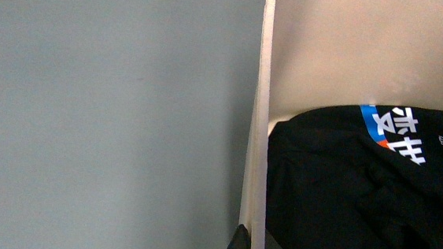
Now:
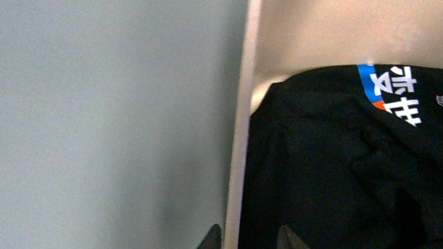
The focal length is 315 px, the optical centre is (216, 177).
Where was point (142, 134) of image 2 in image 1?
[160, 231]
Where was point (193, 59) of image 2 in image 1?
[201, 165]
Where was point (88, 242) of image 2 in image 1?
out of view
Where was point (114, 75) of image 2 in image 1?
[136, 181]
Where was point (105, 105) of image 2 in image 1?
[128, 207]
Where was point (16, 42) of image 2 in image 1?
[58, 158]
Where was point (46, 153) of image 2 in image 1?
out of view
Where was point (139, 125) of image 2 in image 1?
[157, 223]
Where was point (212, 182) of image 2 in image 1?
out of view
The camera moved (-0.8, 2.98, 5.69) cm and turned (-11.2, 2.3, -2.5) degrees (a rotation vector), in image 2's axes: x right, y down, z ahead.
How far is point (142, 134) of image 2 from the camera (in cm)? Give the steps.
In image 1: (160, 231)
Lens distortion: small
Corrected for the turn = (160, 231) rotated by (11.2, -2.3, 2.5) degrees = (147, 166)
Shift in y = 166 − 134 = 32 px
Pixels from centre = 166 − 177 = -11 px
Depth = (focal length × move down − pixels from centre × move ahead) ÷ shift = (315 × 2.98 − (-11) × 5.69) ÷ 32 = (938.7 − (-62.59)) ÷ 32 = 1001.29 ÷ 32 = 31.3 cm
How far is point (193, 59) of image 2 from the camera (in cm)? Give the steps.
In image 1: (201, 165)
Lens distortion: small
Corrected for the turn = (201, 165) rotated by (11.2, -2.3, 2.5) degrees = (190, 101)
Shift in y = 101 − 59 = 42 px
Pixels from centre = 101 − 177 = -76 px
Depth = (focal length × move down − pixels from centre × move ahead) ÷ shift = (315 × 2.98 − (-76) × 5.69) ÷ 42 = (938.7 − (-432.44)) ÷ 42 = 1371.14 ÷ 42 = 32.6 cm
